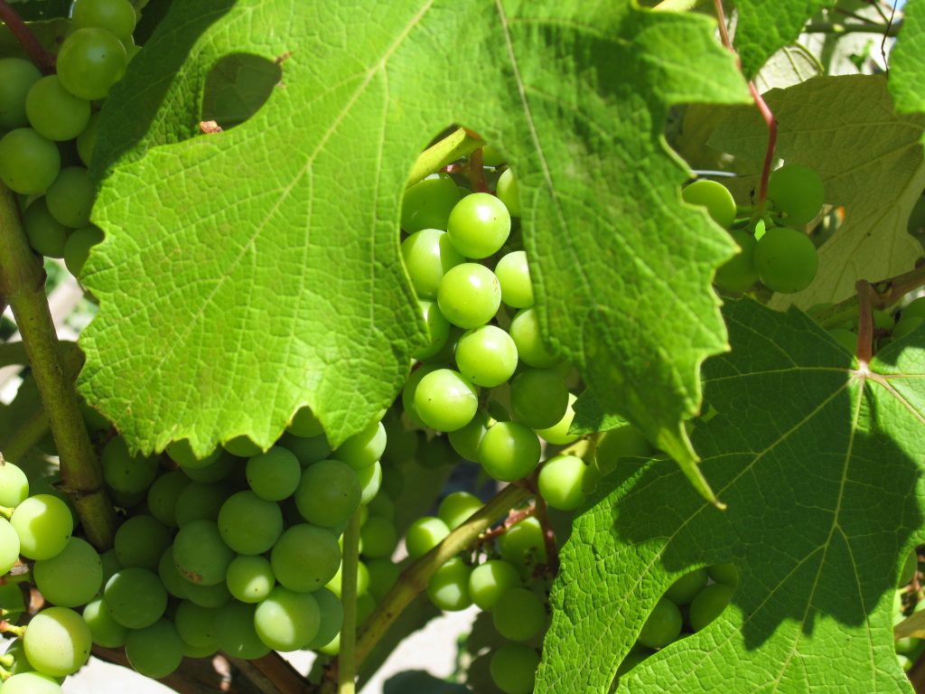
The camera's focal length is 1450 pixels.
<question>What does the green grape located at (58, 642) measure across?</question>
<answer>Around 16 mm</answer>
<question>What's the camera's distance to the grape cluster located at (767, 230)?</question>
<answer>Around 355 mm</answer>
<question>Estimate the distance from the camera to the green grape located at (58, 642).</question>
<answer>Around 337 mm</answer>
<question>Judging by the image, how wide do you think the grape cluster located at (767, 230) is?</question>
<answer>Around 30 mm</answer>
